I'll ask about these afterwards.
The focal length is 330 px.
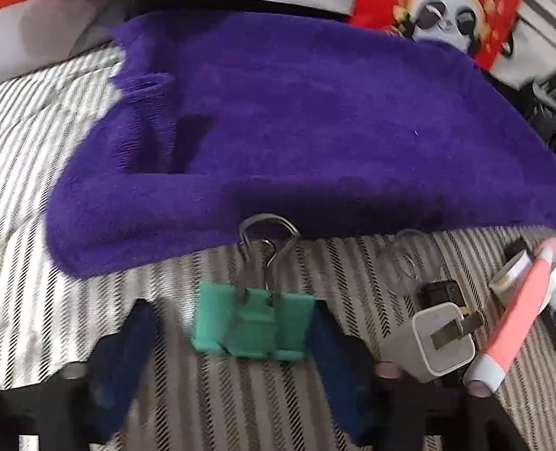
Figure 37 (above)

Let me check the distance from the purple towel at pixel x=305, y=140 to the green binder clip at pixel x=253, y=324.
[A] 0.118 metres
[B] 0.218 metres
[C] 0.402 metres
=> A
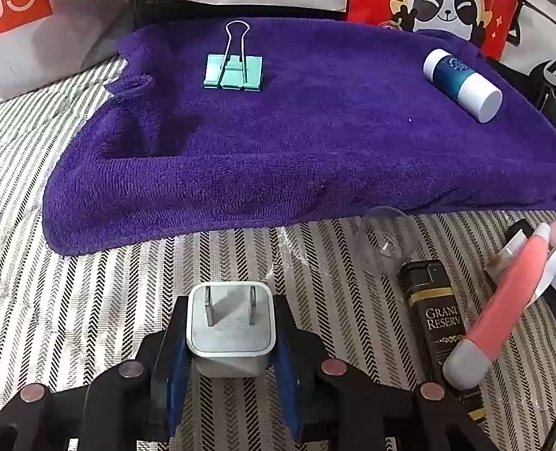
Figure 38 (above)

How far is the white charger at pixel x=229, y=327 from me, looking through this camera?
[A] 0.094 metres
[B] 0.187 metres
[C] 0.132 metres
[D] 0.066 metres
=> A
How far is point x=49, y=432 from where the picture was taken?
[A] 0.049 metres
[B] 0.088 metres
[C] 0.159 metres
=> A
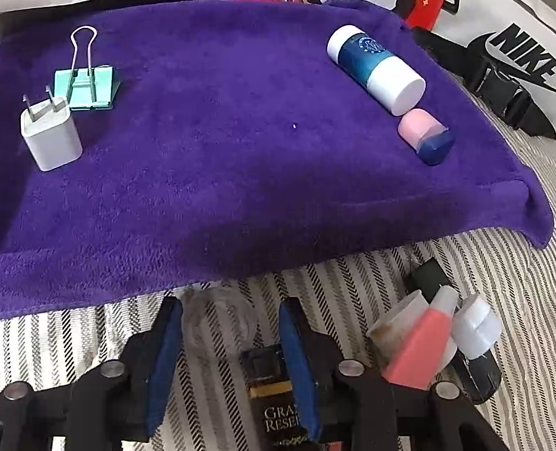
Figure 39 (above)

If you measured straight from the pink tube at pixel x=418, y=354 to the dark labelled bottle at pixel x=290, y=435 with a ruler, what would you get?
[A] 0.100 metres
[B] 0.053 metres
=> B
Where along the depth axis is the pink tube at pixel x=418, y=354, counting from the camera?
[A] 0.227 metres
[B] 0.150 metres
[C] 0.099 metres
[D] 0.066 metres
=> C
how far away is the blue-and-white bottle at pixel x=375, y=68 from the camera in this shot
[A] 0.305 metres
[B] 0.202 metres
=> B
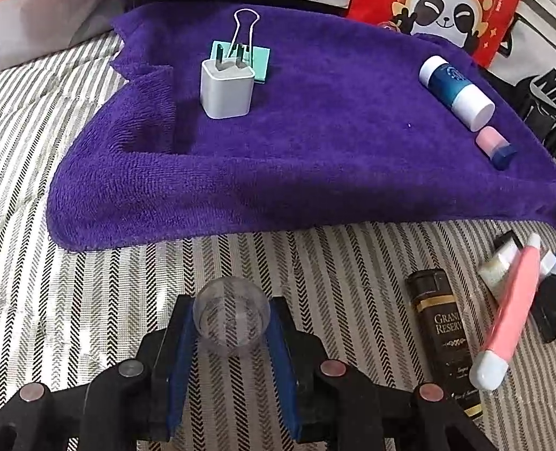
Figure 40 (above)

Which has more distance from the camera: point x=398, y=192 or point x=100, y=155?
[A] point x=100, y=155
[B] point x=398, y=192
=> B
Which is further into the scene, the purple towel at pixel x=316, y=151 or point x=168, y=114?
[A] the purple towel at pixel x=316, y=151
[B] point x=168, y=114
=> A
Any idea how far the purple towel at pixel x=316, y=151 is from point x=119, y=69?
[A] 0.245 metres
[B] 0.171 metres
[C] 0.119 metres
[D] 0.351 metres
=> C
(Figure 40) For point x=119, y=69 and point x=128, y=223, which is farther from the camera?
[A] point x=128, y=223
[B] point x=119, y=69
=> B
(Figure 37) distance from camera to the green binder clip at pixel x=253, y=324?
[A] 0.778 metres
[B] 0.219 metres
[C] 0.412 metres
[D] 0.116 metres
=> D
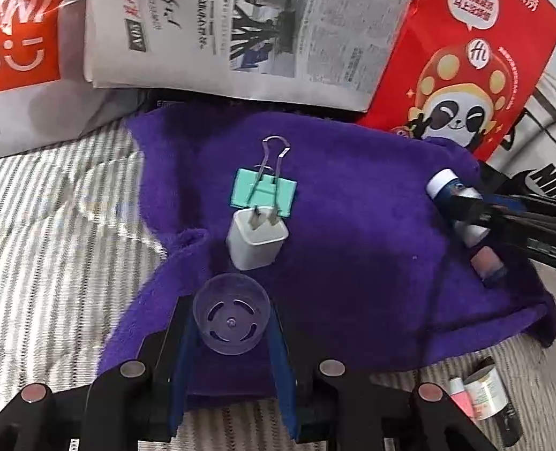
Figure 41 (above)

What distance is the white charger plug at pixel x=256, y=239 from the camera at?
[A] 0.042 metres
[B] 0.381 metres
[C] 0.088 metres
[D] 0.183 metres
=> D
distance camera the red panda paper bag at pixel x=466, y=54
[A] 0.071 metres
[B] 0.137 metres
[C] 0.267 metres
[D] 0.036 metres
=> C
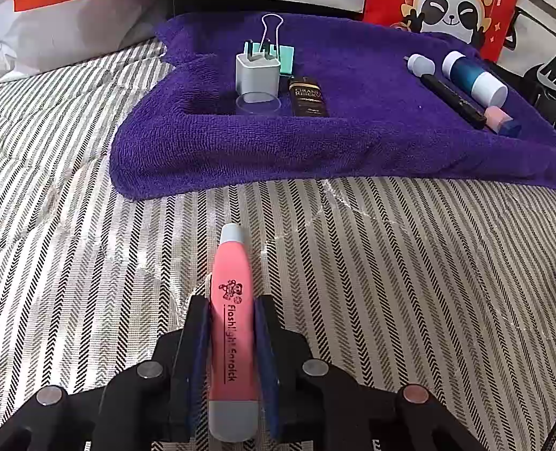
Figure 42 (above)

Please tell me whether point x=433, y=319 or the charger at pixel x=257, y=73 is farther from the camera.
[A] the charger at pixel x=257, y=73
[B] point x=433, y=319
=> A
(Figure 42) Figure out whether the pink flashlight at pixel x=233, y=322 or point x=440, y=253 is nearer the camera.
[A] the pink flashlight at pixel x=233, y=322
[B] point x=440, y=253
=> A
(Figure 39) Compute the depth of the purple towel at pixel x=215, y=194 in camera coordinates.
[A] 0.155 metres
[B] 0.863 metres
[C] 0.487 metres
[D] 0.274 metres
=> A
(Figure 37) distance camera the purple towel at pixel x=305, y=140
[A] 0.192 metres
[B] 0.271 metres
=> A
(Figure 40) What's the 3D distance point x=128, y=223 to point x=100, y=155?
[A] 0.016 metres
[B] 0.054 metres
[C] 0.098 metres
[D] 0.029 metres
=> D
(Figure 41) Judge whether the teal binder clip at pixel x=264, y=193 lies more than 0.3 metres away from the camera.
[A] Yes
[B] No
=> B
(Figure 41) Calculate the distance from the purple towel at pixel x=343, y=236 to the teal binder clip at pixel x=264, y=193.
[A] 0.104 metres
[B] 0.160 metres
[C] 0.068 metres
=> C
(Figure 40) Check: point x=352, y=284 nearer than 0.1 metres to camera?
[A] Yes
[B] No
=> B
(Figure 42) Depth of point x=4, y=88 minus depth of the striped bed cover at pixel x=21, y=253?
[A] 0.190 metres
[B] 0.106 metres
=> B
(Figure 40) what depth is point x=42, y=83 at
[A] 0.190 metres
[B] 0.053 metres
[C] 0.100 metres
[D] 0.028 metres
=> A
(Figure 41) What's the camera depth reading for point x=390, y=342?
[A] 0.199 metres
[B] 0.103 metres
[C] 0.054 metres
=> A
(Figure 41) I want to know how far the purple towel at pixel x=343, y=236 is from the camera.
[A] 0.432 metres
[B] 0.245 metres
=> B
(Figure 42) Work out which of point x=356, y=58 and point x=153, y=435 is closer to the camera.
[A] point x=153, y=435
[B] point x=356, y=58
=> A
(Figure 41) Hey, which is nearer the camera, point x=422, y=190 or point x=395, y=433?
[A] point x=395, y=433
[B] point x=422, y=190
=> A
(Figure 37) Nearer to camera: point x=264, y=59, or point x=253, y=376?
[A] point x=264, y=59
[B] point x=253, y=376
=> B
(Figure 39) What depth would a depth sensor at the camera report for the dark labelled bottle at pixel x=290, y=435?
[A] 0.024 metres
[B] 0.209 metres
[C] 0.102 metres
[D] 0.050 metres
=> C
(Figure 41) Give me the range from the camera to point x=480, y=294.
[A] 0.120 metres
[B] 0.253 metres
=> B
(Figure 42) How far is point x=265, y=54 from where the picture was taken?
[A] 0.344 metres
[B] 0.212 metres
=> B
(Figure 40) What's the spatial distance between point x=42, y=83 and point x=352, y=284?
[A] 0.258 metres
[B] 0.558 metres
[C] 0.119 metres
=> A
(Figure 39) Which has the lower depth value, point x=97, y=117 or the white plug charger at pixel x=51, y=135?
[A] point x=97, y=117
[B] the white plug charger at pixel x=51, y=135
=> B
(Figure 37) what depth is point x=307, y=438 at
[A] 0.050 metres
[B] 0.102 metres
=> B
